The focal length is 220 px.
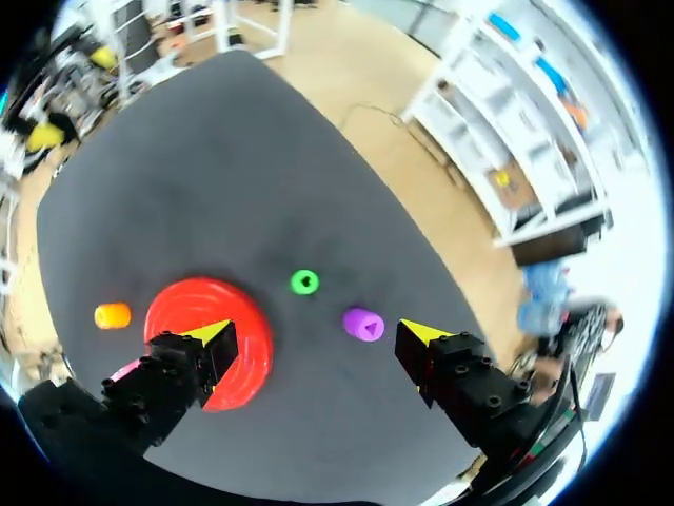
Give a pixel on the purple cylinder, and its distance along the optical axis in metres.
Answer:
(363, 323), 0.223 metres

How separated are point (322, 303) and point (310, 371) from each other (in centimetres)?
9.2

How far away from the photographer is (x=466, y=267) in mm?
1180

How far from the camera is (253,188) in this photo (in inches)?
11.31

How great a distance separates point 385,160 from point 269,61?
1246mm

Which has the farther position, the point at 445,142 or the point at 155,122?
the point at 445,142

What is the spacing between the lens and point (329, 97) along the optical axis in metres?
1.249

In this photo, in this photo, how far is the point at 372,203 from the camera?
1.029ft

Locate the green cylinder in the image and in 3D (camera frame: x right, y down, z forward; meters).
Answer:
[305, 280], at (-0.019, 0.036, 0.229)

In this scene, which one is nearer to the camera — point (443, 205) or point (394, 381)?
point (394, 381)

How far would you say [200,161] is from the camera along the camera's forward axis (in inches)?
11.05

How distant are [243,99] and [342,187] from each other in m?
0.246

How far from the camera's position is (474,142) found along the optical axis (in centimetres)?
96.8

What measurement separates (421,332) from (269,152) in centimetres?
30.6

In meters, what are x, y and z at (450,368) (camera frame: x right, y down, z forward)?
(0.045, 0.043, 0.061)

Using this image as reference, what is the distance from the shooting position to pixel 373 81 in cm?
136.6

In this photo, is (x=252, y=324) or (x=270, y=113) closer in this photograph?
(x=252, y=324)

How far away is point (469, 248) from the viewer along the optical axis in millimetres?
1207

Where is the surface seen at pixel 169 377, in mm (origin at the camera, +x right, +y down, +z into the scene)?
(-46, 39, 46)
